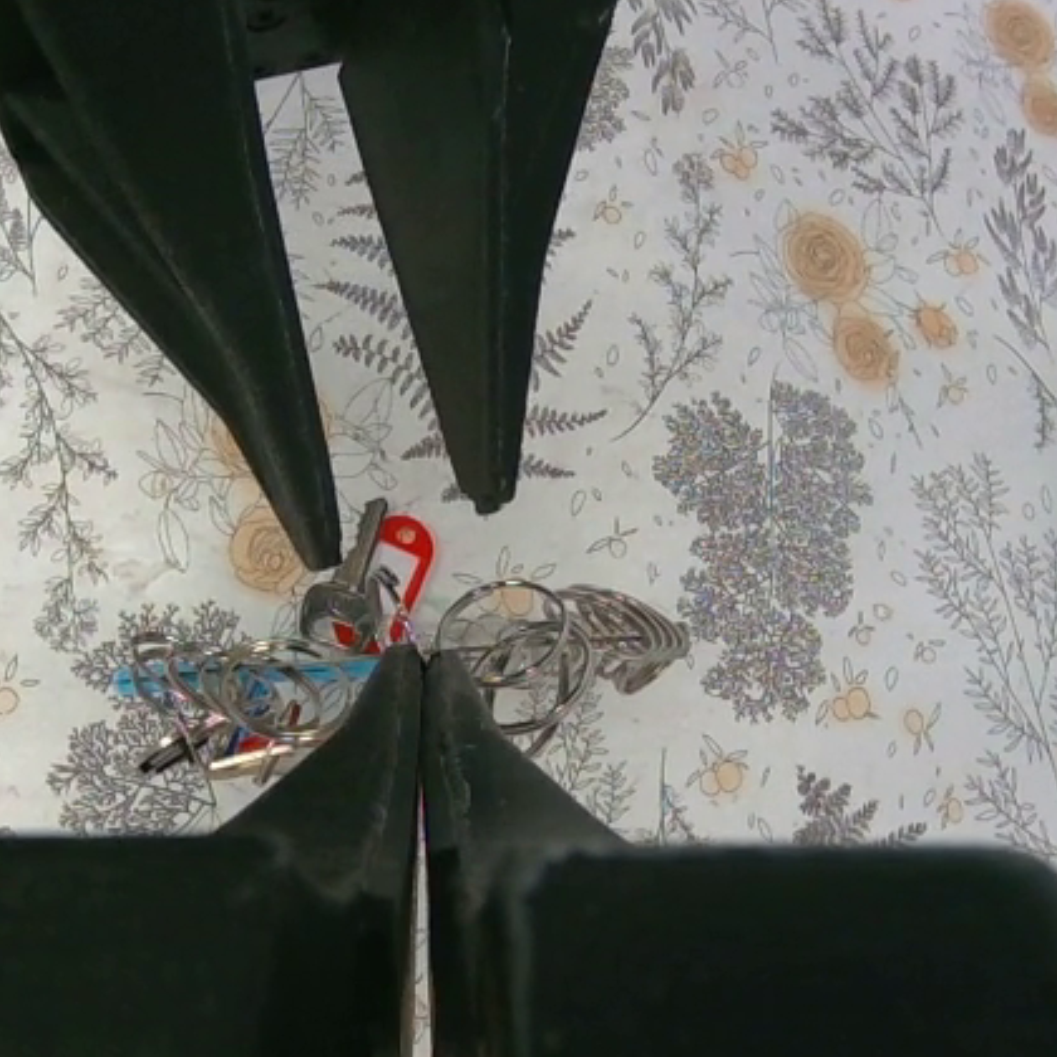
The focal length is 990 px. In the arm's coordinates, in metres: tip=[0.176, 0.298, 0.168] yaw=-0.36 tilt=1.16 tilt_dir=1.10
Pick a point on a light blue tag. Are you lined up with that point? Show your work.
Light blue tag: pixel (174, 683)
Going straight down, the gripper lands at: (303, 751)
Offset right in the picture ≈ -0.039 m
Offset up in the picture ≈ 0.018 m
Picture right, in the arm's axes = (cos(yaw), sin(yaw)) = (cos(-0.36), sin(-0.36)) = (0.936, -0.352)
Picture up, in the arm's axes = (-sin(yaw), cos(yaw)) = (0.352, 0.936)
Move = offset right * picture right + offset up * picture up = -0.039 * (0.936, -0.352) + 0.018 * (0.352, 0.936) = (-0.030, 0.031) m
New position = tip + move = (0.176, 0.298) + (-0.030, 0.031) = (0.146, 0.329) m
Distance to move = sqrt((-0.030)^2 + 0.031^2) = 0.043 m
Lined up (within 0.02 m)? 0.043 >= 0.02, so no
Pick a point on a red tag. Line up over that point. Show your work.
Red tag: pixel (403, 554)
Going straight down, the gripper lands at: (303, 751)
Offset right in the picture ≈ 0.031 m
Offset up in the picture ≈ 0.063 m
Picture right, in the arm's axes = (cos(yaw), sin(yaw)) = (cos(-0.36), sin(-0.36)) = (0.936, -0.352)
Picture up, in the arm's axes = (-sin(yaw), cos(yaw)) = (0.352, 0.936)
Move = offset right * picture right + offset up * picture up = 0.031 * (0.936, -0.352) + 0.063 * (0.352, 0.936) = (0.051, 0.048) m
New position = tip + move = (0.176, 0.298) + (0.051, 0.048) = (0.227, 0.346) m
Distance to move = sqrt(0.051^2 + 0.048^2) = 0.070 m
Lined up to begin with (within 0.02 m)? 0.070 >= 0.02, so no
